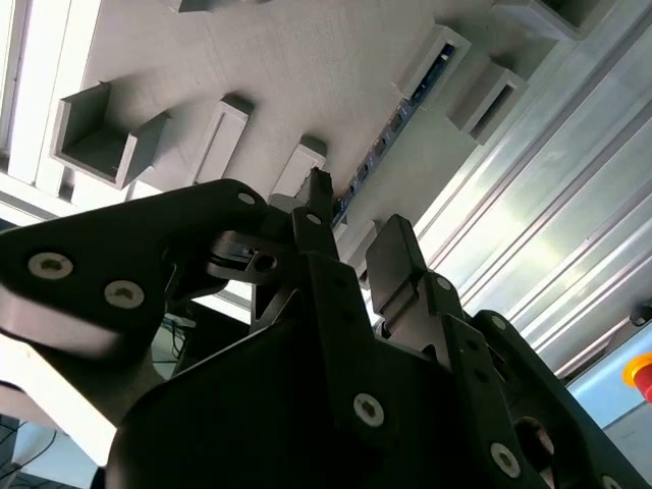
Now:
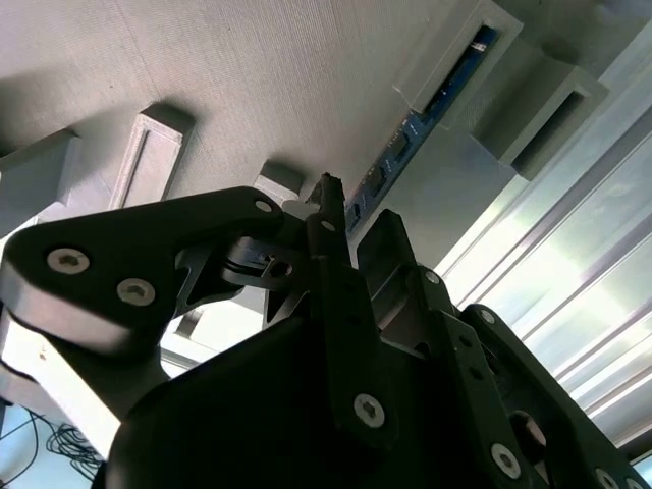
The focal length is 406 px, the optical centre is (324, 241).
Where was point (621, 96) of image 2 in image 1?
[548, 89]
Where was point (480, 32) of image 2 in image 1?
[445, 47]
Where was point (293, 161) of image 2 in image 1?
[321, 135]
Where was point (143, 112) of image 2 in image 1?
[221, 100]
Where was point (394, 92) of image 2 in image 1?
[392, 86]
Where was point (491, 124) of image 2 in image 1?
[458, 108]
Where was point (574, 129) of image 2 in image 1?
[509, 110]
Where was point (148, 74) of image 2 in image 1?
[224, 75]
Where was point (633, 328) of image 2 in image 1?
[574, 266]
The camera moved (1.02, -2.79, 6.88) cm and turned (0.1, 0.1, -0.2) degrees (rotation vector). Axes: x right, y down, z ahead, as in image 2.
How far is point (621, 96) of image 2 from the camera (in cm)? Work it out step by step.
Same point in image 1: (548, 89)
Lens distortion: small
With the camera's turn undone = (548, 89) rotated by (-0.1, -0.1, 0.2) degrees = (547, 91)
Shift in x = 547 - 621 = -74 px
Pixels from centre = 547 - 324 = 223 px
Depth = (focal length * move right - pixels from centre * move ahead) / shift = (406 * 1.02 - 223 * 6.88) / (-74) = (414.12 - 1534.24) / (-74) = -1120.12 / (-74) = 15.1 cm
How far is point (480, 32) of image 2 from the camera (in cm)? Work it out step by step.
Same point in image 1: (445, 47)
Lens distortion: small
With the camera's turn undone = (445, 47) rotated by (-0.1, -0.1, 0.2) degrees = (445, 48)
Shift in x = 445 - 480 = -35 px
Pixels from centre = 445 - 324 = 121 px
Depth = (focal length * move right - pixels from centre * move ahead) / shift = (406 * 1.02 - 121 * 6.88) / (-35) = (414.12 - 832.48) / (-35) = -418.36 / (-35) = 12.0 cm
